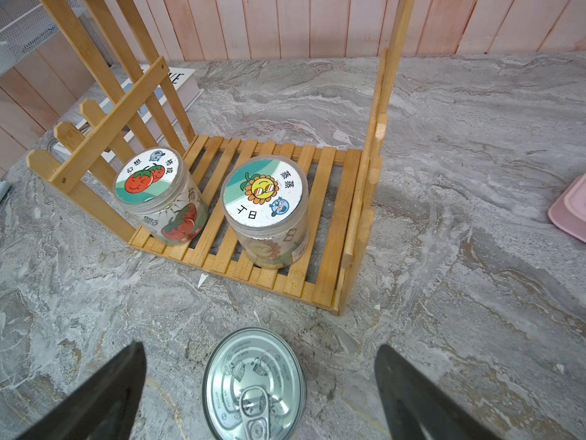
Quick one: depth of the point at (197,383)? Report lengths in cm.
~24.7 cm

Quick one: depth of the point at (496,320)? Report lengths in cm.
~26.6 cm

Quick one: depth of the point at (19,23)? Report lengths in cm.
~40.3 cm

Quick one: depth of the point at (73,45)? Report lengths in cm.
~20.0 cm

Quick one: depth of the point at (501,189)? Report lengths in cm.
~33.6 cm

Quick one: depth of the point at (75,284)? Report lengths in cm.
~30.9 cm

